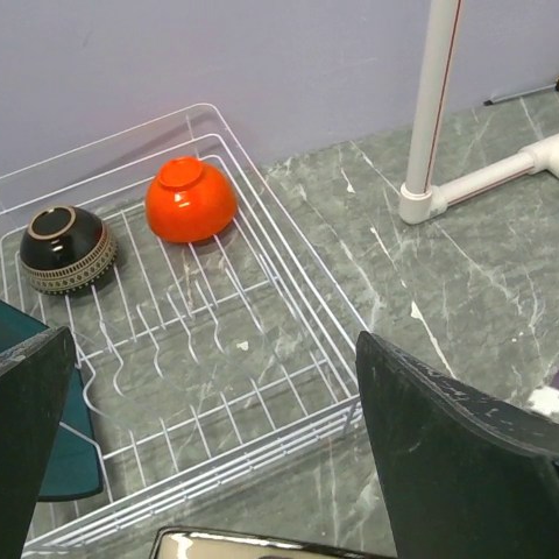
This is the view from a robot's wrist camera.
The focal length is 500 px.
**To place the orange bowl @ 192,204 at the horizontal centre of the image, should we move it left or right?**
right

**Which direction, right or left, gets the orange bowl @ 192,204 over to the dark brown bowl @ 69,247?**
left

**Is the dark brown bowl @ 69,247 too broad to fit between fingers with a 7cm opening?**
yes

**Quick check: is the orange bowl @ 192,204 less than 4.8cm wide?**
no

